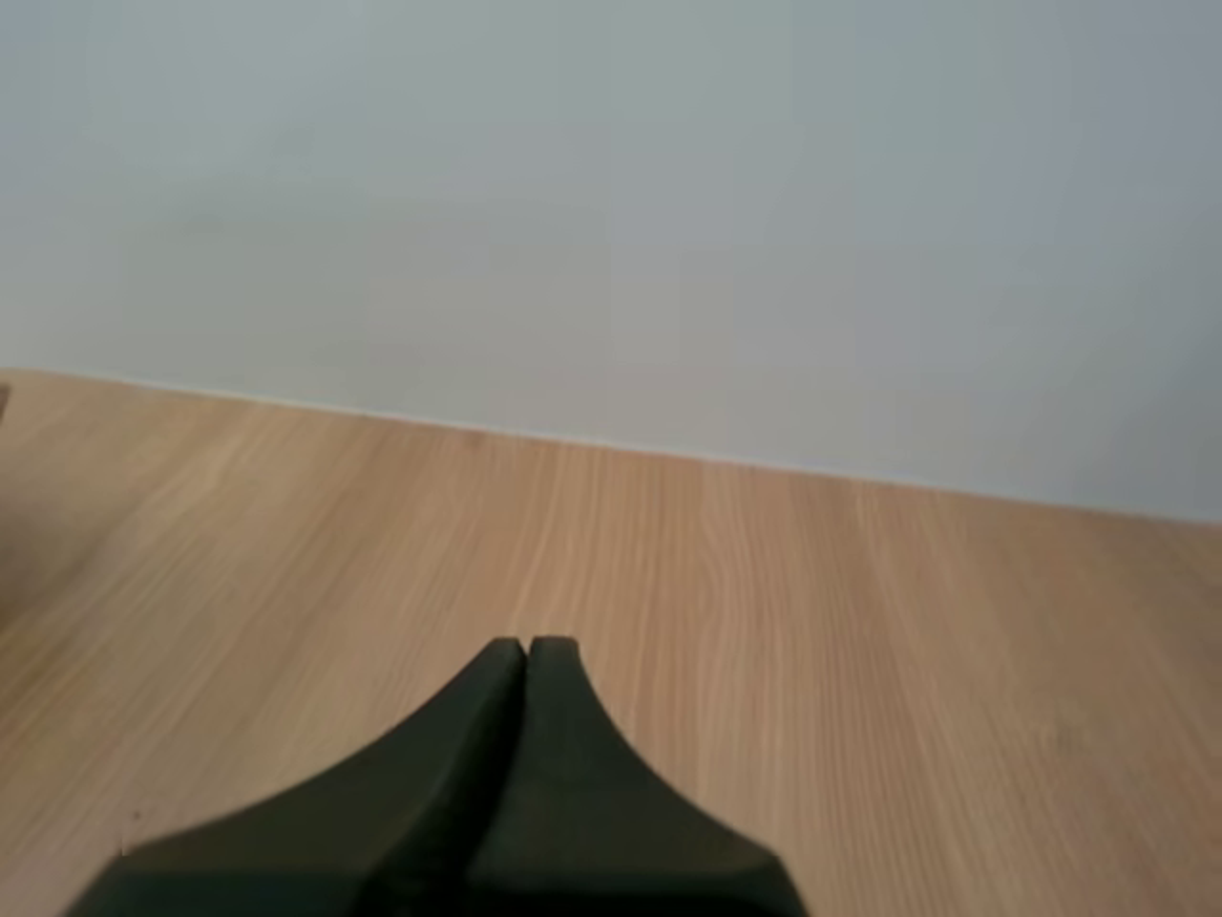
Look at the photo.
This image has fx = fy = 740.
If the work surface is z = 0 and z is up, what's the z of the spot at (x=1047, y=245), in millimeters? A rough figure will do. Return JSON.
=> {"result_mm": 142}
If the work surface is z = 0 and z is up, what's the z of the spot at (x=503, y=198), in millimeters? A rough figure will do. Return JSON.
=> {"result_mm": 132}
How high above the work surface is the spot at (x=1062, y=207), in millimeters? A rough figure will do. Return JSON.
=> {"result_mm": 159}
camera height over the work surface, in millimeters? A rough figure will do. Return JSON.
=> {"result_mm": 232}
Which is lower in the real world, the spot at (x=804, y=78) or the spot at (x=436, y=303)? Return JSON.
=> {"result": "spot at (x=436, y=303)"}
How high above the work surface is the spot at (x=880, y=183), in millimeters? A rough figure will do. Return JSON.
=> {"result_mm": 160}
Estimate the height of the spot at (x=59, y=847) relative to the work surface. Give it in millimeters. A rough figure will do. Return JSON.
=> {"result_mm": 0}
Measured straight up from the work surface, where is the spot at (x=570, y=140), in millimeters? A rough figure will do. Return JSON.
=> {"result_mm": 162}
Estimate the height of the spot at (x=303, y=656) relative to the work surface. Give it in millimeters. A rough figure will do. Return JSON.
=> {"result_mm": 0}
